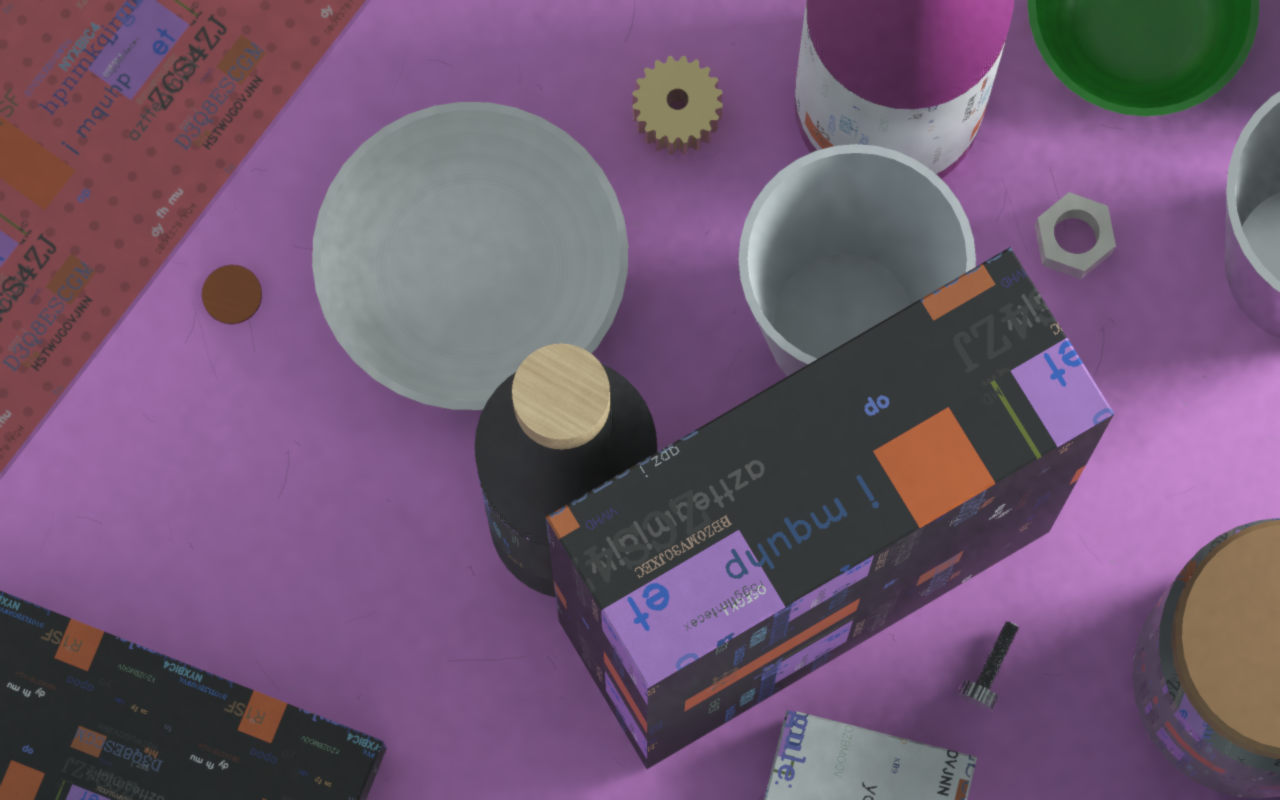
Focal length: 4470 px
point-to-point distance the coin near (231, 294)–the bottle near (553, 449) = 0.8 feet
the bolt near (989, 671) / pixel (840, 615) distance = 0.4 feet
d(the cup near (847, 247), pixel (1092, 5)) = 0.4 feet
